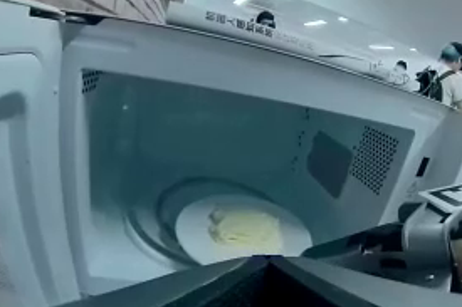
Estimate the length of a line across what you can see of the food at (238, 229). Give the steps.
Physical size ≈ 8.5 cm
Edge pixels: (208, 228), (280, 232)
Apparent size = √((280 - 208)² + (232 - 228)²) = 72 px
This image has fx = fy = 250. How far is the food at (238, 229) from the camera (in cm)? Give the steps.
Depth = focal length × physical size / apparent size = 250 × 8.5 / 72 = 29.5 cm
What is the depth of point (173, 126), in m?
0.421
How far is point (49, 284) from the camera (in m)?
0.123
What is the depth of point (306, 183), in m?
0.412
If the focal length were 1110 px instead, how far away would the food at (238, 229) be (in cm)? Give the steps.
Depth = focal length × physical size / apparent size = 1110 × 8.5 / 72 = 131.0 cm
